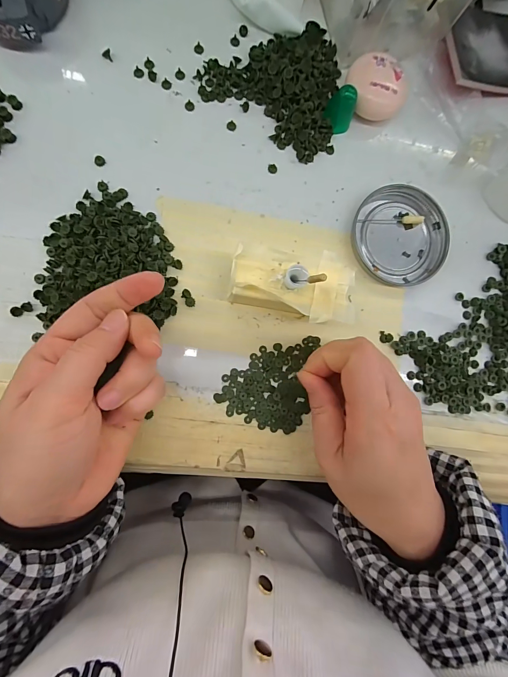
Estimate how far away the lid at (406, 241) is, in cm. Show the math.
Endpoints: (400, 183), (400, 286)
Real span ≈ 8.2 cm
Span in pixels = 286 − 183 = 103 px
Focal length ≈ 330 px
Distance from the camera = focal length × real span / span in pixels = 330 × 8.2 / 103 = 26.3 cm
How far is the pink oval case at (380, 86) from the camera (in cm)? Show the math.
Endpoints: (376, 52), (376, 122)
Real span ≈ 5.5 cm
Span in pixels = 122 − 52 = 70 px
Distance from the camera = focal length × real span / span in pixels = 330 × 5.5 / 70 = 25.9 cm
